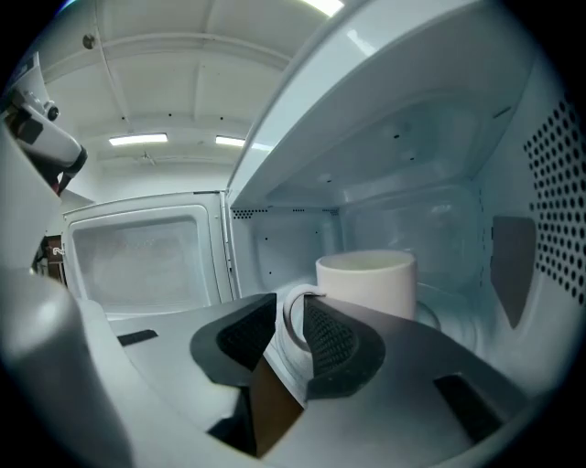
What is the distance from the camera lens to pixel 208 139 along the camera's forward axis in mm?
2624

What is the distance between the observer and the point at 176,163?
283.7cm

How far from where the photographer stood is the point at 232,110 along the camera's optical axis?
6.850 ft

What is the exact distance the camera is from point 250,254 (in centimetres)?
21.0

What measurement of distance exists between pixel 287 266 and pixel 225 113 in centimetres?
335.2

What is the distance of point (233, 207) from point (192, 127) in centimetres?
327.5

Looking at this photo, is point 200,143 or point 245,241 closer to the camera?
point 245,241

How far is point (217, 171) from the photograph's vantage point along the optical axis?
11.302 feet

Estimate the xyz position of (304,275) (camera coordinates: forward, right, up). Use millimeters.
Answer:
(264, 25, -89)

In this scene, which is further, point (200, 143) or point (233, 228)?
point (200, 143)

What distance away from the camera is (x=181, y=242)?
0.560 feet

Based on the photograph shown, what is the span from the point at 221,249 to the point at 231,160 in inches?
156.77

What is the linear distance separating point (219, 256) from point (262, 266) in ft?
0.232

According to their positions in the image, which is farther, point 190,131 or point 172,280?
point 190,131

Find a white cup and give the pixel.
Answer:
(367, 279)

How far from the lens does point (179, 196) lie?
164mm

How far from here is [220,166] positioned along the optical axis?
11.421ft

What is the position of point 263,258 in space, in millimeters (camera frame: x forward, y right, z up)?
(226, -48, -47)
